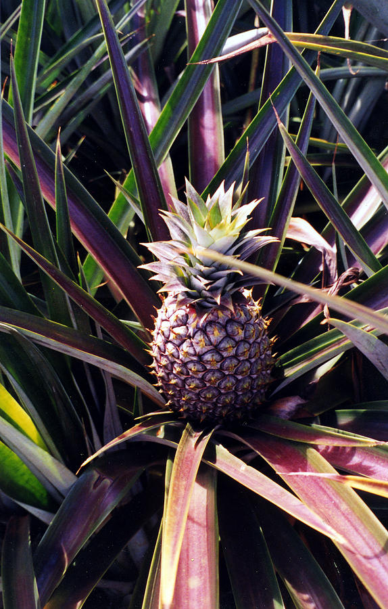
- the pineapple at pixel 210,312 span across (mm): 110
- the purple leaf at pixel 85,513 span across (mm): 44
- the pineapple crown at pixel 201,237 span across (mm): 132
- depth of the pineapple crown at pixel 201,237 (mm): 663
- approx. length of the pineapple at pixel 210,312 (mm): 261
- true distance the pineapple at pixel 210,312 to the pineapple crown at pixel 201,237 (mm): 82
